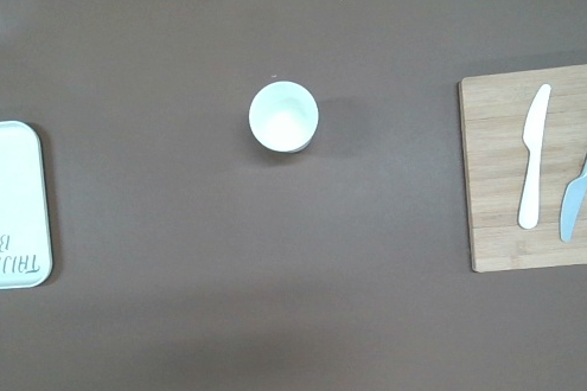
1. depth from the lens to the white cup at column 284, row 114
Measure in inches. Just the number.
22.1
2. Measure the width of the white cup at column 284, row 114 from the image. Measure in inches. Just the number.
3.1
